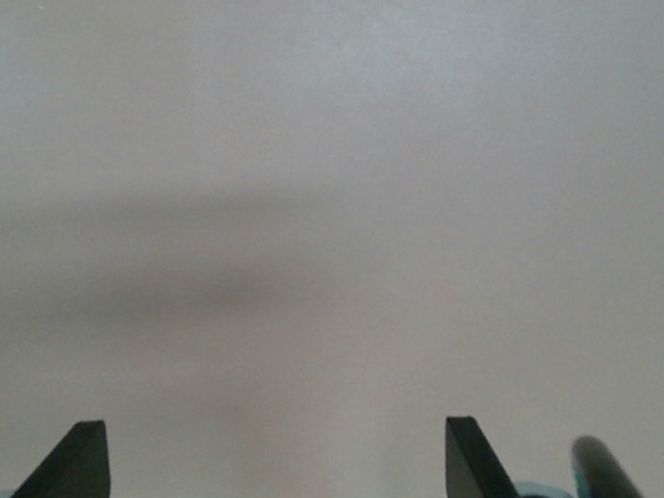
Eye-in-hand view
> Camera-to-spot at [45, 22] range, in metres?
0.579 m
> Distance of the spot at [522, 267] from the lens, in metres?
0.656 m
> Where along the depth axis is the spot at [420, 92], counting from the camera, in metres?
0.606 m
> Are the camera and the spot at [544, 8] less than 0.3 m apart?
no
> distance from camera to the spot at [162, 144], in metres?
0.613 m
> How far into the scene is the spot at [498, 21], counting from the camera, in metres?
0.590 m
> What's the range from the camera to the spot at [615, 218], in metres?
0.644 m
